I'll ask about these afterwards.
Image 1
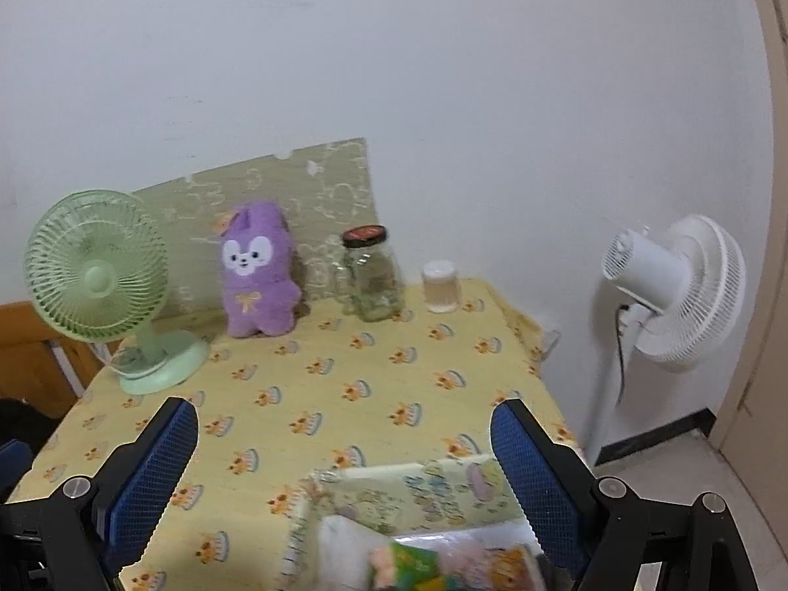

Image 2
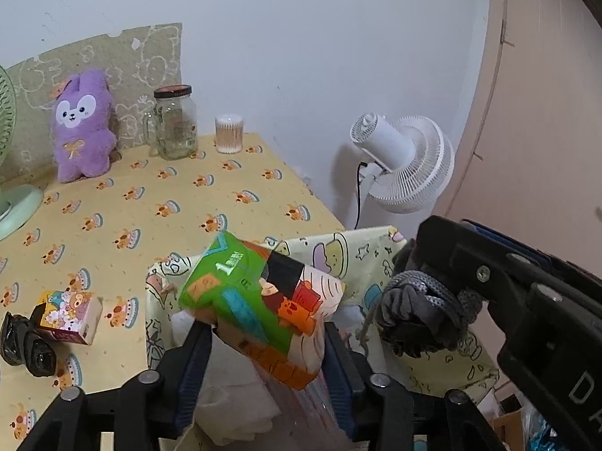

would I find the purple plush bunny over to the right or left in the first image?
Left
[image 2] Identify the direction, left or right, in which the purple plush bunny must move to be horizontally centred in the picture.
Right
